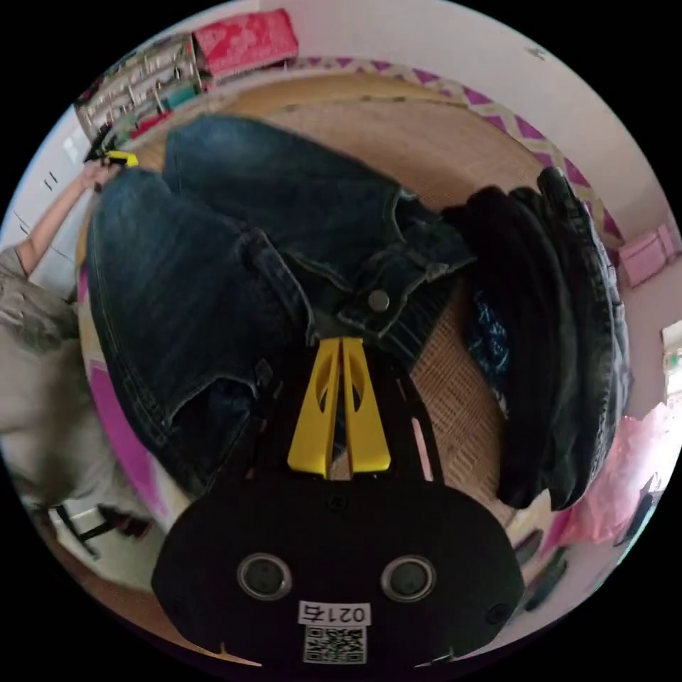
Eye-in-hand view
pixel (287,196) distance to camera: 334 millimeters
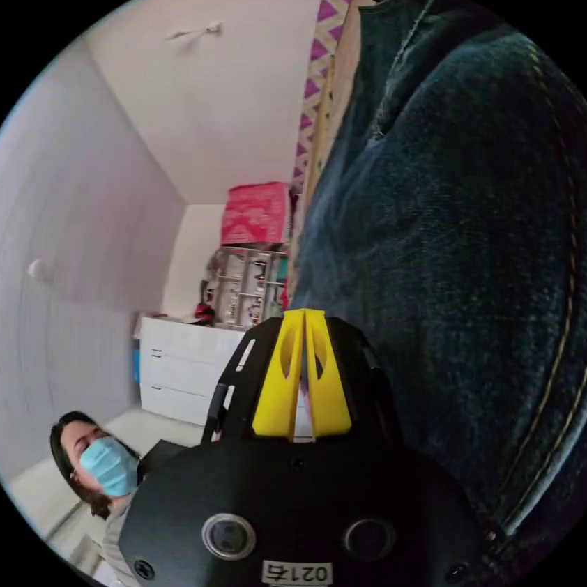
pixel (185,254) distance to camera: 5102 millimeters
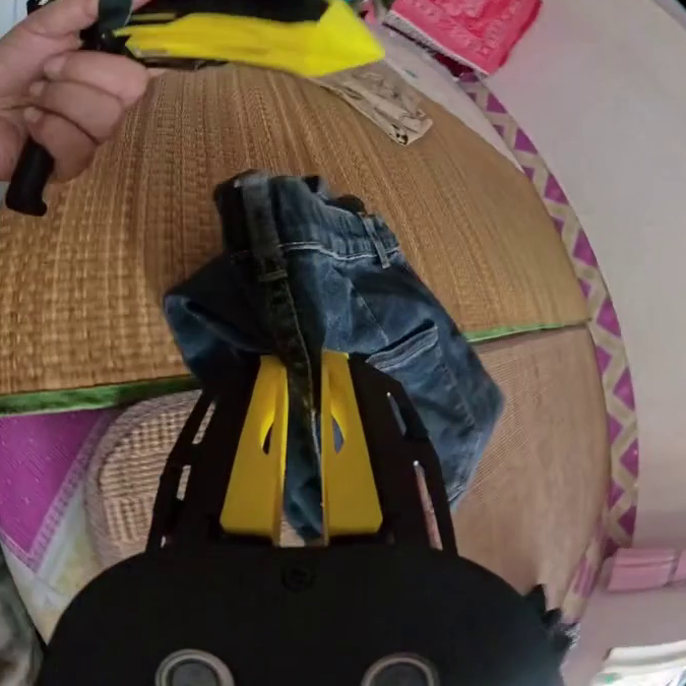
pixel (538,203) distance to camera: 2264 millimeters
